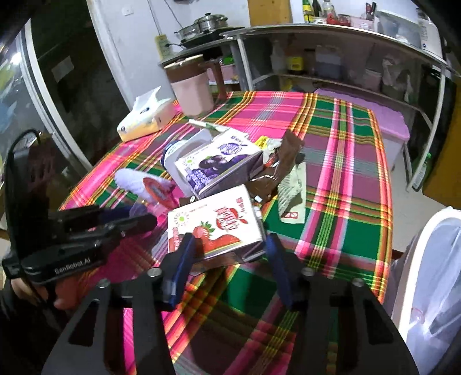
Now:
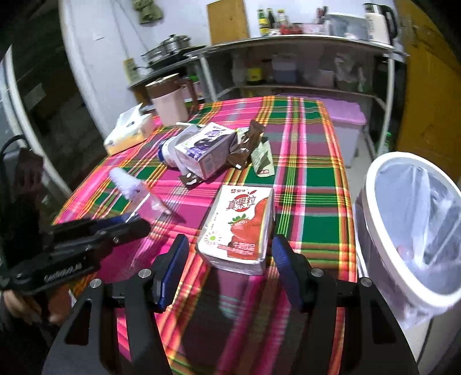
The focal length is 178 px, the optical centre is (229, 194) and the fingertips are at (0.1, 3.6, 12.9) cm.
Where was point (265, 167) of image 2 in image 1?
[294, 208]
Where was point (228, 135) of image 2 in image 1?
[249, 156]
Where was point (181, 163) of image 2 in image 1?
[183, 182]
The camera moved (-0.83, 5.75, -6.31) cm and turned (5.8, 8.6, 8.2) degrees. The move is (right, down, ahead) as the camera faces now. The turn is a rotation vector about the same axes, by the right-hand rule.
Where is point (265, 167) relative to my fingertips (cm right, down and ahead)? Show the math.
Match in image 1: (294, 208)
Lens distortion: small
Corrected for the turn = (294, 208) rotated by (-5.8, -8.6, -8.2) degrees = (268, 218)
Shift in y = 218 - 167 = 51 px
Pixels from centre = 218 - 194 = 24 px
Depth = (focal length * move down - pixels from centre * move ahead) / shift = (178 * 5.75 - 24 * (-6.31)) / 51 = (1023.5 - (-151.44)) / 51 = 1174.94 / 51 = 23.0 cm
Right of the camera ~ 4.8 cm
Down from the camera ~ -3.5 cm
From the fingertips = (right, down, depth) - fingertips = (4.8, -3.5, 23.0) - (0.1, 3.6, 12.9) = (4.7, -7.1, 10.1) cm
Between the fingers? no
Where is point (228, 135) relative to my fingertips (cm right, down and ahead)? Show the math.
Match in image 1: (249, 156)
Lens distortion: small
Corrected for the turn = (249, 156) rotated by (-5.8, -8.6, -8.2) degrees = (218, 174)
Shift in y = 174 - 135 = 39 px
Pixels from centre = 174 - 194 = -20 px
Depth = (focal length * move down - pixels from centre * move ahead) / shift = (178 * 5.75 - (-20) * (-6.31)) / 39 = (1023.5 - 126.2) / 39 = 897.3 / 39 = 23.0 cm
Right of the camera ~ 0.0 cm
Down from the camera ~ -7.9 cm
From the fingertips = (right, down, depth) - fingertips = (0.0, -7.9, 23.0) - (0.1, 3.6, 12.9) = (-0.1, -11.5, 10.1) cm
Between the fingers? no
